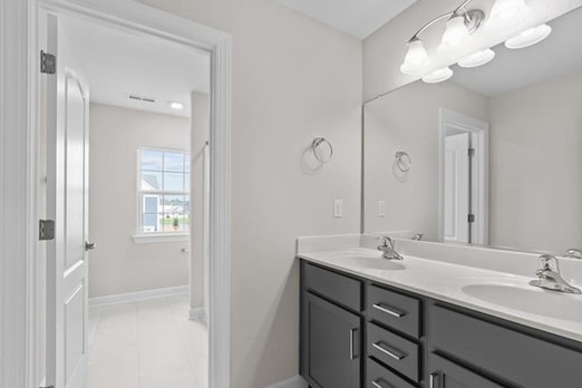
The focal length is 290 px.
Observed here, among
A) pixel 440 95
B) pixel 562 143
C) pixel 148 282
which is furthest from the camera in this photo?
pixel 148 282

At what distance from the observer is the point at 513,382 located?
2.57ft

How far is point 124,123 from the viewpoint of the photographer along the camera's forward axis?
383 centimetres

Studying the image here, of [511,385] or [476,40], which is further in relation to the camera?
[476,40]

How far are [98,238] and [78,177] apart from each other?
7.23ft

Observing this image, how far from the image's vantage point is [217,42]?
5.35 ft

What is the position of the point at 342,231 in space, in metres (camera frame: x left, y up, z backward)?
(-0.37, -0.27, -2.06)

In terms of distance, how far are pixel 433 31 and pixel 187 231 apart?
3.71 m

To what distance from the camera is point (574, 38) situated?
1.16m

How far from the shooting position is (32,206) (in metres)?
1.25

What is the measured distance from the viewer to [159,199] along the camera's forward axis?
415cm

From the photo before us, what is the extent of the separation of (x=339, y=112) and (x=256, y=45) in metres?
0.69

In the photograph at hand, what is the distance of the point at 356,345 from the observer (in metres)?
1.36

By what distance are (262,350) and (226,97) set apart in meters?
1.47

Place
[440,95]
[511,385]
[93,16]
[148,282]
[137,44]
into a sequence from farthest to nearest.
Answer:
1. [148,282]
2. [137,44]
3. [440,95]
4. [93,16]
5. [511,385]

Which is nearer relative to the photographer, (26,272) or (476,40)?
(26,272)

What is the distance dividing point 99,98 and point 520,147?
158 inches

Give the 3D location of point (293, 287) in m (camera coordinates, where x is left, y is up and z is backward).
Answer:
(-0.02, -0.60, -1.86)

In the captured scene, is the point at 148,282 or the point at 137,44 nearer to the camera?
the point at 137,44

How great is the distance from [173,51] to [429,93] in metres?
1.98

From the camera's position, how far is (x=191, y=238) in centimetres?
330

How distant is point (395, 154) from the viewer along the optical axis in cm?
198

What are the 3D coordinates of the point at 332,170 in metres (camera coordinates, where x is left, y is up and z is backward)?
(-0.30, 0.16, -2.03)
